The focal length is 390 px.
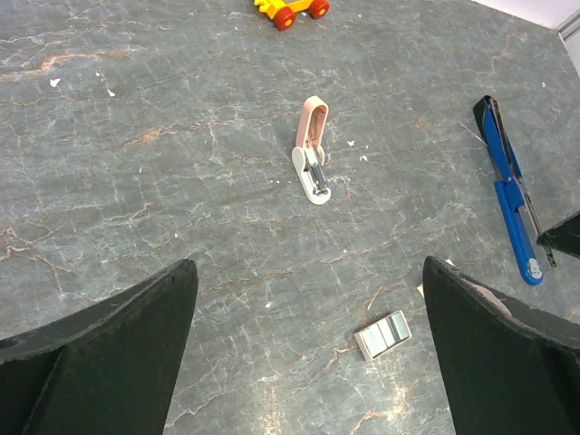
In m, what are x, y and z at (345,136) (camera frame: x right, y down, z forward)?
(0.069, -0.100, 0.481)

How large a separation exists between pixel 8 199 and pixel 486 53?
2.379 ft

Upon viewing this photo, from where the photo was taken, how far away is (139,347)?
0.101 meters

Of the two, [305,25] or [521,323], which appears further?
[305,25]

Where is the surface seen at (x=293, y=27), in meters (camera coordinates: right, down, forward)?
(0.005, -0.251, 0.517)

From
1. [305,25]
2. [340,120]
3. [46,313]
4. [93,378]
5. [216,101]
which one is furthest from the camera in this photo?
[305,25]

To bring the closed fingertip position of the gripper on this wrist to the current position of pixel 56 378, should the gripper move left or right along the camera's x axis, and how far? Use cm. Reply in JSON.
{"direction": "left", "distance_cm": 4.8}

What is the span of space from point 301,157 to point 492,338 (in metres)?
0.349

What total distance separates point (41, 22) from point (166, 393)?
1.378 ft

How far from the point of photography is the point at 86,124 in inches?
14.68

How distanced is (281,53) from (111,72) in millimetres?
201

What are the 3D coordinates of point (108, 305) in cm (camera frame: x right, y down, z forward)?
(-4.6, 2.2, 10.1)

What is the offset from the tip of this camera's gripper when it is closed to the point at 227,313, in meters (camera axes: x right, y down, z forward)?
(-0.062, 0.067, 0.207)

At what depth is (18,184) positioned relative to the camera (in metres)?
0.335

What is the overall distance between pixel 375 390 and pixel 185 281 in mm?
307

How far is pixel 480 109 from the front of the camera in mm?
584

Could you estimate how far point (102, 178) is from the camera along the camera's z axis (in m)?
0.360

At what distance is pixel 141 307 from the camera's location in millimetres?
103

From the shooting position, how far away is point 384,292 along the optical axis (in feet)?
1.381

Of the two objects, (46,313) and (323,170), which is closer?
(46,313)

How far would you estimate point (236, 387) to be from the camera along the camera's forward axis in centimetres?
33.6

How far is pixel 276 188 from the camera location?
0.420 metres

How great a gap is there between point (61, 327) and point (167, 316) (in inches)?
1.37

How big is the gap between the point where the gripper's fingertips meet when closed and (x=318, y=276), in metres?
0.255

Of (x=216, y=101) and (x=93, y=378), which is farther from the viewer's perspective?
(x=216, y=101)

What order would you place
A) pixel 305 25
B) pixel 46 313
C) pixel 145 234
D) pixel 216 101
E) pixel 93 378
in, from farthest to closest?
pixel 305 25, pixel 216 101, pixel 145 234, pixel 46 313, pixel 93 378

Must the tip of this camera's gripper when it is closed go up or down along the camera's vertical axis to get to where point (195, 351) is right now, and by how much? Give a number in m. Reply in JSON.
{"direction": "down", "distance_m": 0.094}
